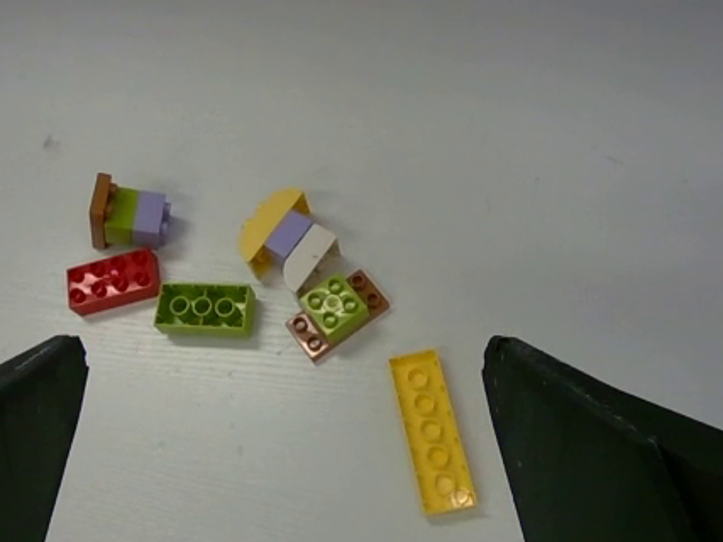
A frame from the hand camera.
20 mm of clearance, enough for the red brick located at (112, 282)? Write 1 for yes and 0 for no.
0

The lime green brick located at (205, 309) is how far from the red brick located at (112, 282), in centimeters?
7.1 cm

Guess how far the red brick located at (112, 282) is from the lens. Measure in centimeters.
47.0 cm

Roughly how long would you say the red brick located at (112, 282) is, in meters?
0.067 m

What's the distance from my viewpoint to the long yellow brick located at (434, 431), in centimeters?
39.9 cm

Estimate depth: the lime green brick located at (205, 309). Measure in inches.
18.0 in

